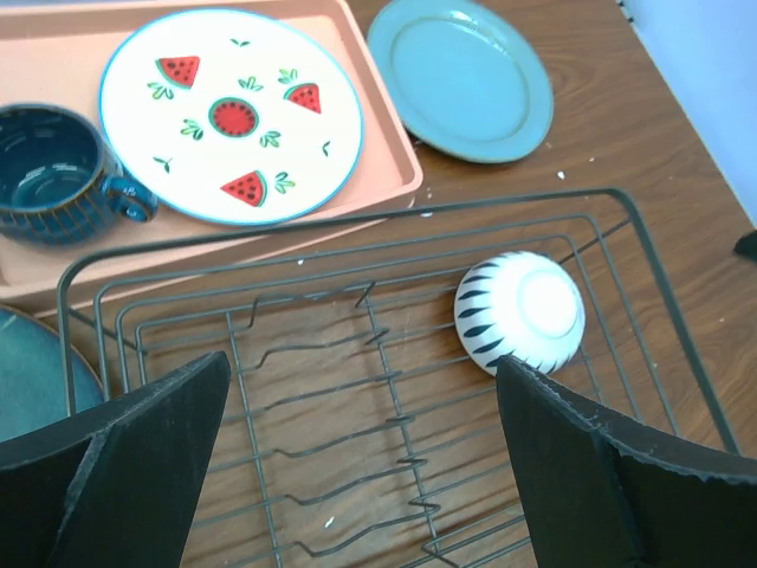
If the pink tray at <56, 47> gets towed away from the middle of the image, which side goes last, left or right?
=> right
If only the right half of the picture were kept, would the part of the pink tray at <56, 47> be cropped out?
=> yes
